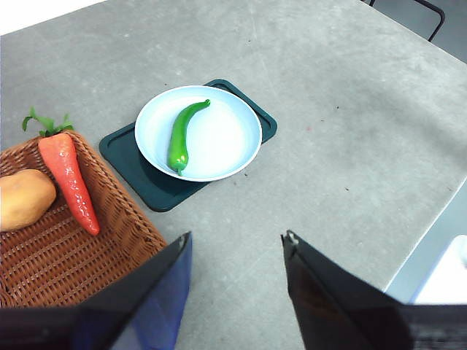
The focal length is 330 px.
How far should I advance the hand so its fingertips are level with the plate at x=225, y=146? 0.422 m.
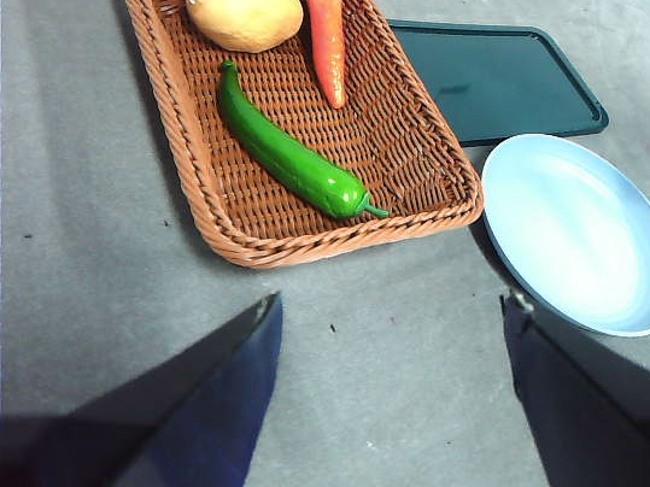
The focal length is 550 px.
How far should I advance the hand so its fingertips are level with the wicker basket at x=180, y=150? 0.197 m.
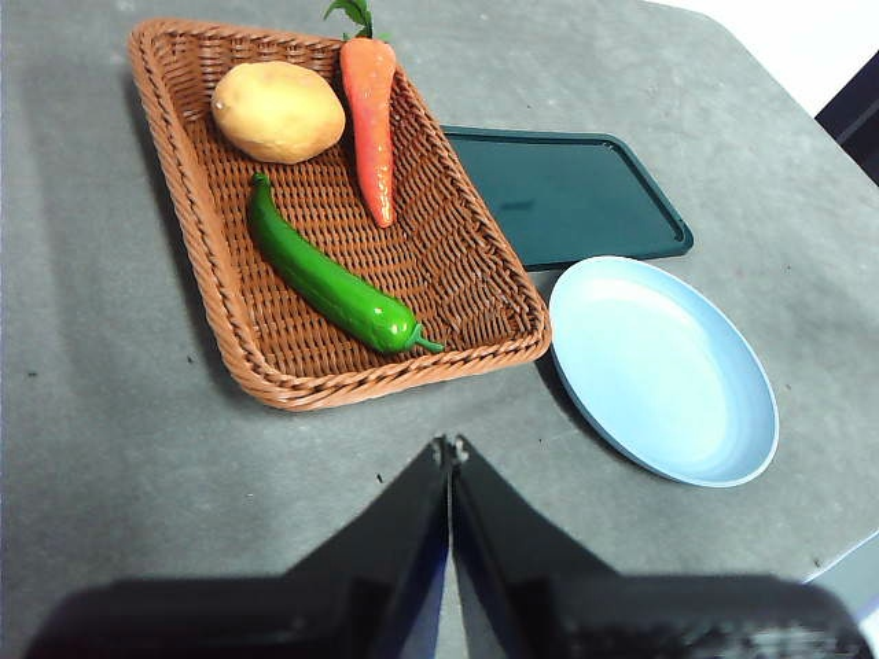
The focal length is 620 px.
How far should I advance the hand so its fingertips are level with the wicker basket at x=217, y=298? 0.189 m.
